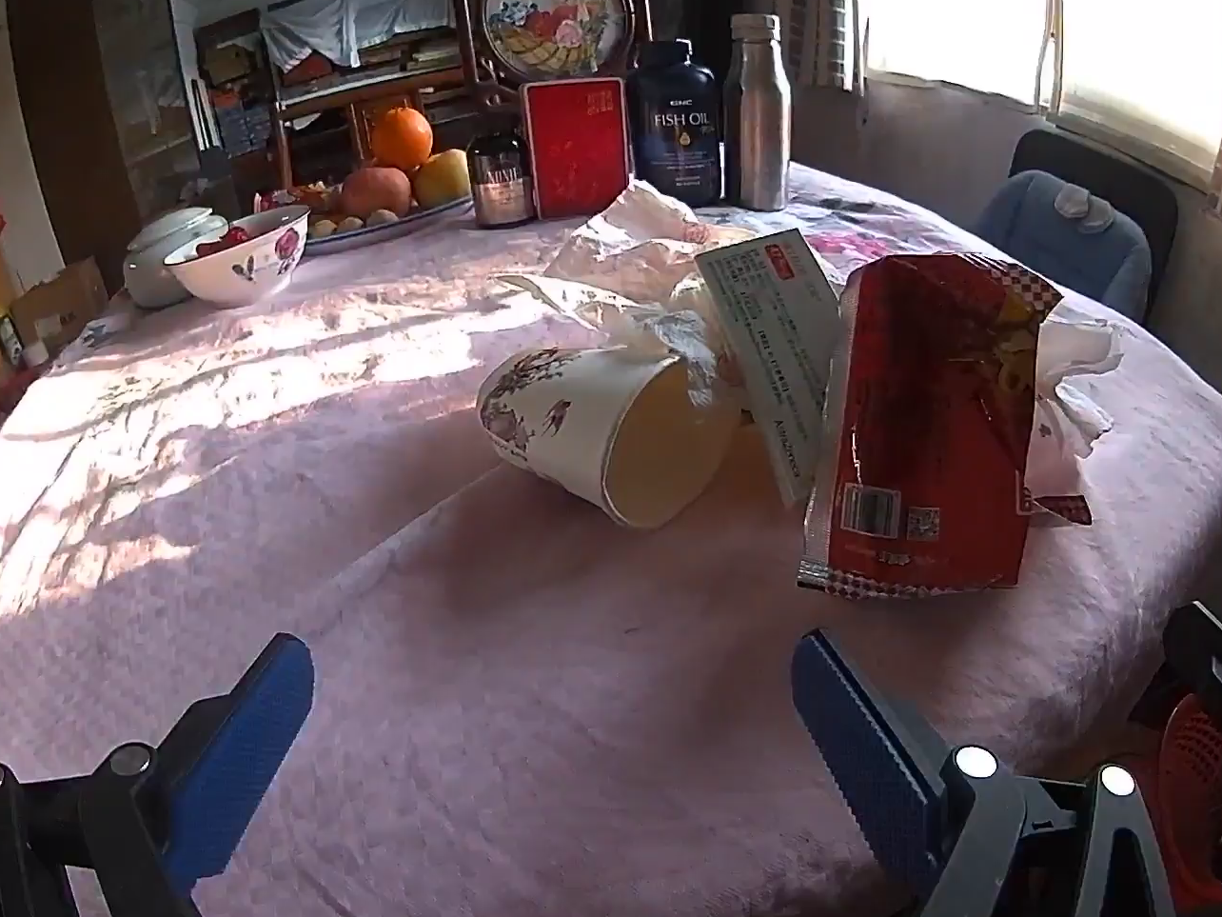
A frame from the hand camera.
If the gripper traveled in a straight line from the camera to each object, which trip would be shorter, the steel bottle at (758, 115) or the tipped paper cup?
A. the steel bottle B. the tipped paper cup
-> B.
To crop the steel bottle at (758, 115) out of the photo while keeping the tipped paper cup, which edge should you trim from: top or bottom?
A. top B. bottom
-> A.
For a narrow frame that holds only half the photo, right or left, which half should go in so the part of the flowered bowl at (243, 258) is excluded?
A. right B. left
-> A.
